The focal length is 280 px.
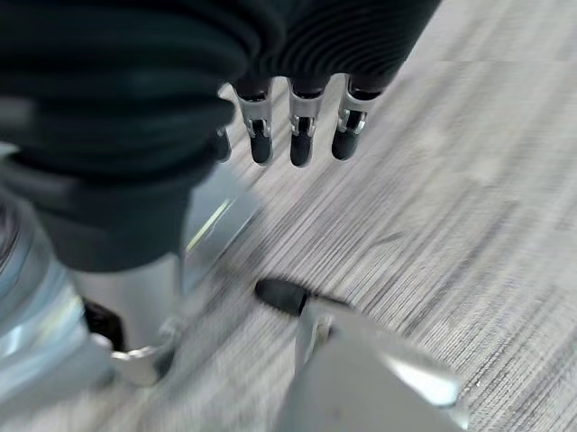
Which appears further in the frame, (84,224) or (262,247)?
(262,247)

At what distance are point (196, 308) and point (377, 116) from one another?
518 millimetres

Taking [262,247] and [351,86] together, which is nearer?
[351,86]

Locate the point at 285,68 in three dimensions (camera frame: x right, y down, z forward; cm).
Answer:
(0.4, -4.8, 8.6)

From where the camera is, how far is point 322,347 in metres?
0.12

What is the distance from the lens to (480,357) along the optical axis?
44.4cm

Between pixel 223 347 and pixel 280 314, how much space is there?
121 millimetres

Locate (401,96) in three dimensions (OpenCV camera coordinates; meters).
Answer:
(0.256, -0.264, 0.571)

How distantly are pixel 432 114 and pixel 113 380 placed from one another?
30.42 inches

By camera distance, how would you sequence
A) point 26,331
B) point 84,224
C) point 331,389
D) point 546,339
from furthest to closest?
point 546,339
point 26,331
point 331,389
point 84,224

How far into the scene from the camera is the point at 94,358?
413mm

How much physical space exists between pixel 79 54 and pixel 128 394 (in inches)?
25.21

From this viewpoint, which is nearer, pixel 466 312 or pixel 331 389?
pixel 331 389

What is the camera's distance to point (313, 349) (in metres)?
0.12

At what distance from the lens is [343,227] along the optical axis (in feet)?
1.74

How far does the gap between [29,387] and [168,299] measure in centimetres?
41.4

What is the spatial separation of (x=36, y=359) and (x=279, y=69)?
42.1 centimetres

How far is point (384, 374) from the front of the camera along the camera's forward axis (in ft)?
0.37

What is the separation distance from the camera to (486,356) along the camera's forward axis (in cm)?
44.2

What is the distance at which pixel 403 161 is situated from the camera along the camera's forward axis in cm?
53.7

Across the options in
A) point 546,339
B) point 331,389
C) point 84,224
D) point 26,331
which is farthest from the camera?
point 546,339

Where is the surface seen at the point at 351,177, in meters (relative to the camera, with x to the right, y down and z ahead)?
(0.150, -0.099, 0.550)

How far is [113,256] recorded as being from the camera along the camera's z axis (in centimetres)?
6.4
